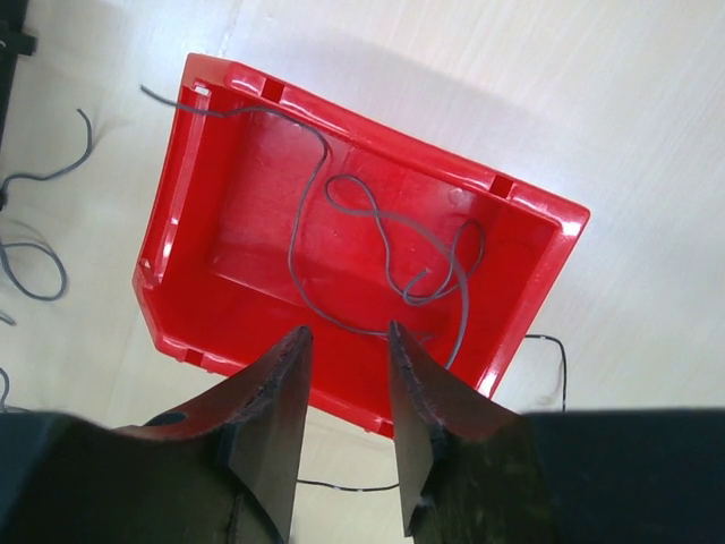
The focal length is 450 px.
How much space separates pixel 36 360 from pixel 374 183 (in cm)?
24.9

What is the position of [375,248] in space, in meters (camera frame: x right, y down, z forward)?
(0.006, -0.015, 0.246)

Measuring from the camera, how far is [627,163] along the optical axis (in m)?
0.225

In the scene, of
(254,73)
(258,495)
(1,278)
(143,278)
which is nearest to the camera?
(258,495)

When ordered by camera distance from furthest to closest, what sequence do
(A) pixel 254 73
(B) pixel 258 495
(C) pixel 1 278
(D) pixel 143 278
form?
(C) pixel 1 278 > (D) pixel 143 278 > (A) pixel 254 73 > (B) pixel 258 495

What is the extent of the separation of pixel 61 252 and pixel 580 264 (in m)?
0.300

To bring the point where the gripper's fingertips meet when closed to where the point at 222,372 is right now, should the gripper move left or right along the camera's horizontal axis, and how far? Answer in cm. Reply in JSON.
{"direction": "left", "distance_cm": 5.5}

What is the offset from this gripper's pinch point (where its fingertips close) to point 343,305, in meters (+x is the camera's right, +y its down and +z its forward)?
(-0.007, -0.002, 0.108)

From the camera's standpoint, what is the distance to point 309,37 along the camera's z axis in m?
0.220

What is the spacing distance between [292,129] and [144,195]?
94 mm

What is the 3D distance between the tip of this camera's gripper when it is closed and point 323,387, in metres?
0.057

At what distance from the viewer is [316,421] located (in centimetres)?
28.4

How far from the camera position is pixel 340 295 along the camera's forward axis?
25.6 centimetres

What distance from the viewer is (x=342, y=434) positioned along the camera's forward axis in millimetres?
286

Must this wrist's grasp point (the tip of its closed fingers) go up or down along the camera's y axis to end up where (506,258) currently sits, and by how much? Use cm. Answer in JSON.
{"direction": "up", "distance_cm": 2.7}

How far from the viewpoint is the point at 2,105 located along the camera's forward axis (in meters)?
0.231

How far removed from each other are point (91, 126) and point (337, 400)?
199 mm

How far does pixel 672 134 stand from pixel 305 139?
18.4cm

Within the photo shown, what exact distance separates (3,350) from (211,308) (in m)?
0.176

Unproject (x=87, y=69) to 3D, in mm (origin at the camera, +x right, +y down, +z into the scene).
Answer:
(-146, -108, 233)

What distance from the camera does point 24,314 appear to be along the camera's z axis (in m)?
0.280

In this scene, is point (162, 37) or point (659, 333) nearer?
point (162, 37)

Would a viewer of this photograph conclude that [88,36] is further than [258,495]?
Yes

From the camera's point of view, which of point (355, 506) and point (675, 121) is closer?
point (675, 121)

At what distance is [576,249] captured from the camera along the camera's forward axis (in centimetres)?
24.0

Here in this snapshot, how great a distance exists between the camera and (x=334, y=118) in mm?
158

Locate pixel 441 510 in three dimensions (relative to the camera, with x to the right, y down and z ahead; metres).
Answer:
(0.010, 0.032, 0.061)
